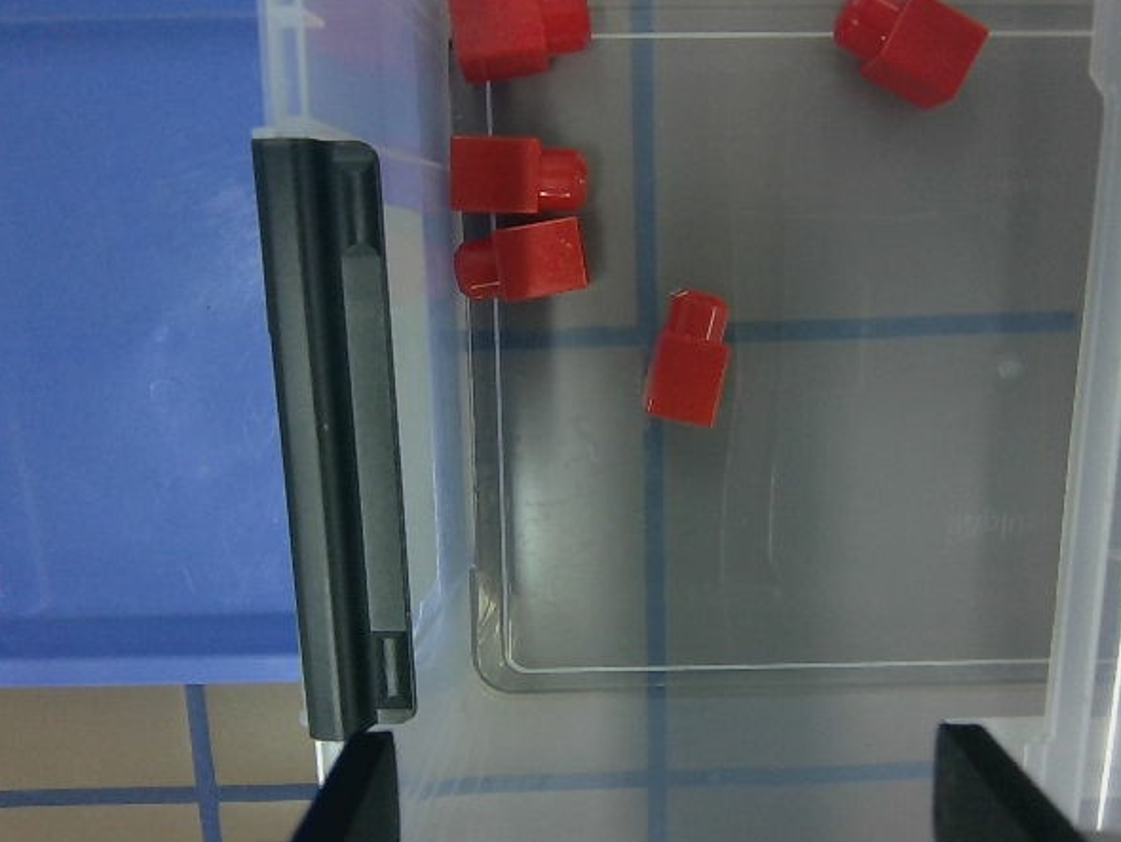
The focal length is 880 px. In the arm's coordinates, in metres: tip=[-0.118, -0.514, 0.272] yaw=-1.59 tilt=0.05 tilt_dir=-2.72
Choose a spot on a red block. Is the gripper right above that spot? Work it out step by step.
Red block: pixel (918, 46)
Where the gripper would land: (610, 462)
Offset right in the picture ≈ 0.130 m
Offset up in the picture ≈ 0.180 m
Picture right, in the arm's axes = (cos(yaw), sin(yaw)) = (cos(-1.59), sin(-1.59)) = (-0.019, -1.000)
Picture up, in the arm's axes = (-sin(yaw), cos(yaw)) = (1.000, -0.019)
Move = offset right × picture right + offset up × picture up = 0.130 × (-0.019, -1.000) + 0.180 × (1.000, -0.019) = (0.178, -0.133) m
Target = tip + move = (-0.118, -0.514) + (0.178, -0.133) = (0.060, -0.647) m
Length of the move = √(0.178² + (-0.133)²) = 0.222 m
Lined up (within 0.02 m)? 0.222 ≥ 0.02, so no
